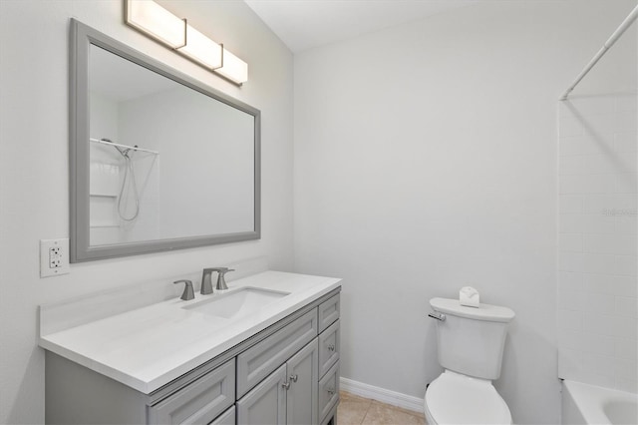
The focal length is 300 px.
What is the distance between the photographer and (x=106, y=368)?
0.76 meters

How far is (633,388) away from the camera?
1475 millimetres

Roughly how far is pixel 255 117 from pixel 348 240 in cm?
106

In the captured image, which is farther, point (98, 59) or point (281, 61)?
point (281, 61)

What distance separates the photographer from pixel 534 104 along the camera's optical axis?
1.66 metres

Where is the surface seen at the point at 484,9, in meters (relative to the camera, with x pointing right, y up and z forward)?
(0.99, 1.21, 1.77)

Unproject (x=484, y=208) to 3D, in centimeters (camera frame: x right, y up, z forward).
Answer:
(99, 3, 177)

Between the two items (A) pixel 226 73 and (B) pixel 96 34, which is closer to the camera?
(B) pixel 96 34

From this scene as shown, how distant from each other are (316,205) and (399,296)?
88 cm

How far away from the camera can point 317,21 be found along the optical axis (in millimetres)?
1992

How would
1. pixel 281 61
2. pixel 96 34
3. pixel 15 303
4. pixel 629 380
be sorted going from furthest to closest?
pixel 281 61, pixel 629 380, pixel 96 34, pixel 15 303

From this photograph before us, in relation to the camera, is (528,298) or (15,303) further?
(528,298)

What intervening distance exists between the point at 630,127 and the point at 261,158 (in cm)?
200

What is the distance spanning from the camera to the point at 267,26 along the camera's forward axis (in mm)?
2041

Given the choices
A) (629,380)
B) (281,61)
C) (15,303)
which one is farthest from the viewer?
(281,61)

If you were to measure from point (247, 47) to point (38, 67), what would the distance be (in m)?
1.16

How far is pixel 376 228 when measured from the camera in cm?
206

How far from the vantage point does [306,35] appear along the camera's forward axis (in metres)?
2.14

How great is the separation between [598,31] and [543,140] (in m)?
0.60

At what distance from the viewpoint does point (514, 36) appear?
1700 millimetres

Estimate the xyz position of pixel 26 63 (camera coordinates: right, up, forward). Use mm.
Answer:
(-905, 461, 917)

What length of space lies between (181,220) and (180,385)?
0.83m

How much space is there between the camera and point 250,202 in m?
1.89
